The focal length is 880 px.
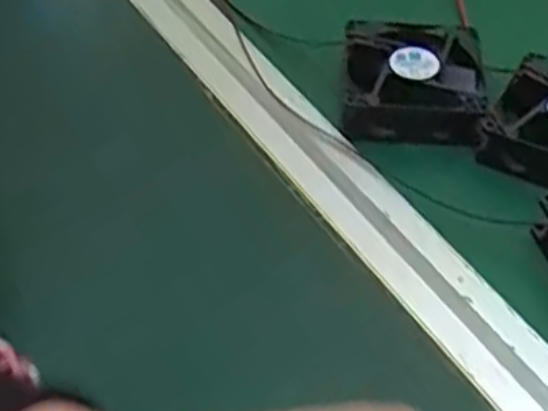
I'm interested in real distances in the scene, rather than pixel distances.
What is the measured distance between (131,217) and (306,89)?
139 millimetres

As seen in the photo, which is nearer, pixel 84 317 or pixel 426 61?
pixel 426 61

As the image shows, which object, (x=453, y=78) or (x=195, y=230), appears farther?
(x=195, y=230)

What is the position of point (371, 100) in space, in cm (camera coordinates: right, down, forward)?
(5.2, -5.7, 46.9)

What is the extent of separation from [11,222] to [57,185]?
0.035 metres

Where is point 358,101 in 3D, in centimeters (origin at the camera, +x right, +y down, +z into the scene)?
(4.5, -5.5, 46.7)

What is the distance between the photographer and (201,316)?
70.7 centimetres

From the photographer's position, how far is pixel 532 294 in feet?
1.475

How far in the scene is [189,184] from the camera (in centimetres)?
58.5

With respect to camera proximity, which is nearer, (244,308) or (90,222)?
(90,222)

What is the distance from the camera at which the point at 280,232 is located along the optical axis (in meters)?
0.705

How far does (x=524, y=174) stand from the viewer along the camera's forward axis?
1.513 ft

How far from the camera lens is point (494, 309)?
398 mm

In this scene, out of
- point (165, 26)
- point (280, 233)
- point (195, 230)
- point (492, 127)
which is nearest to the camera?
point (492, 127)

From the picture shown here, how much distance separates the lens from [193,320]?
70.4cm

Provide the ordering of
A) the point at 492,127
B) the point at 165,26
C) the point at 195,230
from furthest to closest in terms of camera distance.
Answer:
the point at 195,230, the point at 165,26, the point at 492,127

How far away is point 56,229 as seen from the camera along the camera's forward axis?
1.825 ft

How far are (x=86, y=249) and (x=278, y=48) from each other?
17.8 centimetres

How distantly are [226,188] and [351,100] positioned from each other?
0.569 ft

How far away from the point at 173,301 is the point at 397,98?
0.274 meters

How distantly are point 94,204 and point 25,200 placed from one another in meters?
0.040

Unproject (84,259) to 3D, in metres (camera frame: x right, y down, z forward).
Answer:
(-0.121, 0.035, 0.582)

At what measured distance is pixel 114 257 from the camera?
1.950 ft
